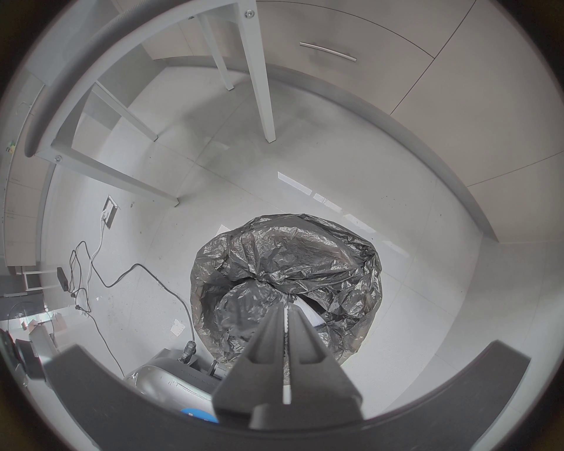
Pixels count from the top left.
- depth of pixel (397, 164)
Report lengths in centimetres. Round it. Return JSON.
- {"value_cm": 43}
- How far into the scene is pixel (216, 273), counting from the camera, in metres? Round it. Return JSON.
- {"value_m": 0.17}
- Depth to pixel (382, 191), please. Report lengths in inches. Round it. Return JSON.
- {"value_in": 17}
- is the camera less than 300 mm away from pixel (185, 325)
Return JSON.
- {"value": false}
